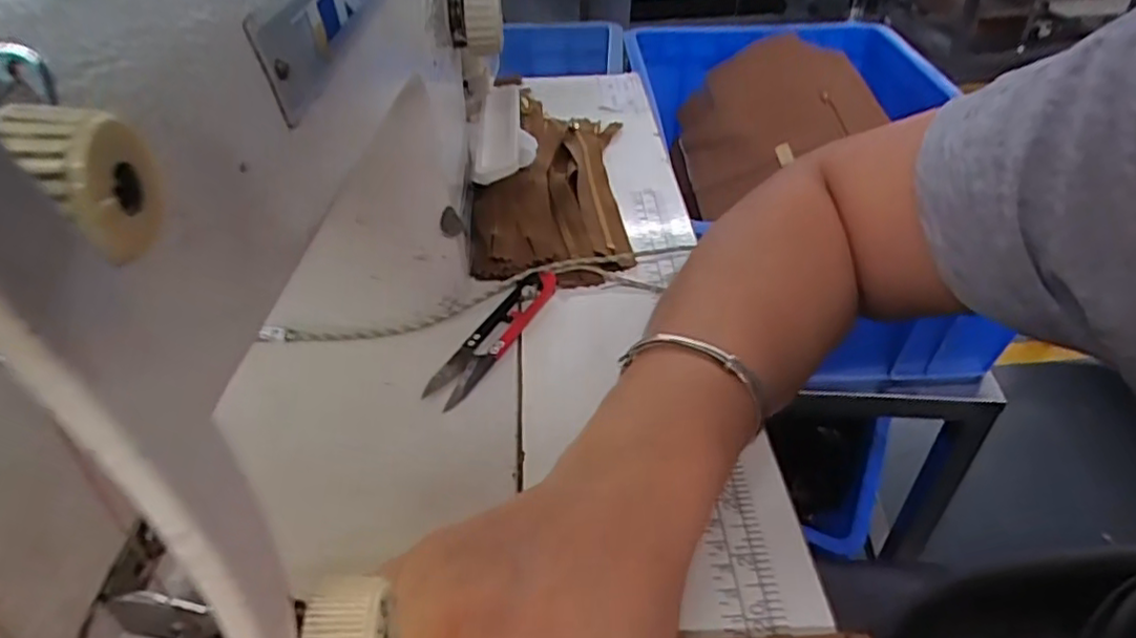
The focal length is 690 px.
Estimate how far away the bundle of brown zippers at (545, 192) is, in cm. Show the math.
Edge pixels: (521, 89), (521, 272)
Actual size ≈ 12.7 cm
Apparent size = 272 − 89 = 183 px
Distance from the camera = focal length × actual size / apparent size = 690 × 12.7 / 183 = 47.9 cm
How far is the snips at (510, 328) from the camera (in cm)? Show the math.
Edge pixels: (556, 278), (442, 409)
Actual size ≈ 9.1 cm
Apparent size = √((556 − 442)² + (409 − 278)²) = 174 px
Distance from the camera = focal length × actual size / apparent size = 690 × 9.1 / 174 = 36.1 cm
